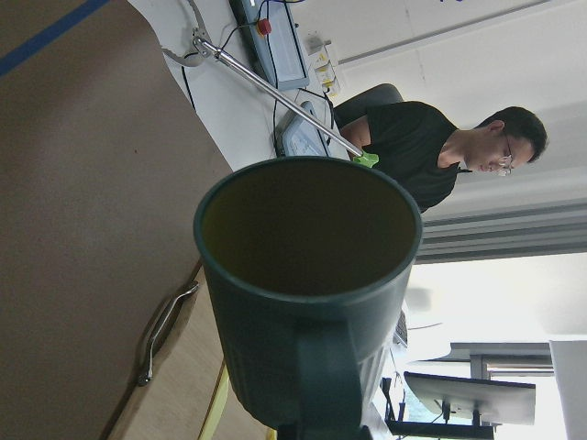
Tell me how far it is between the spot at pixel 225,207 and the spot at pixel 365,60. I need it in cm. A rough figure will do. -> Around 250 centimetres
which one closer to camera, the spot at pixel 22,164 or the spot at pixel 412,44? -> The spot at pixel 22,164
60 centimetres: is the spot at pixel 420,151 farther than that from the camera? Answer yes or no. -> Yes
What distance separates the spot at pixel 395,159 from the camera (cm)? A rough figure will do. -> Around 160 centimetres
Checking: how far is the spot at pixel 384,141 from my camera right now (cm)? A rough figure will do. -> Around 157 centimetres
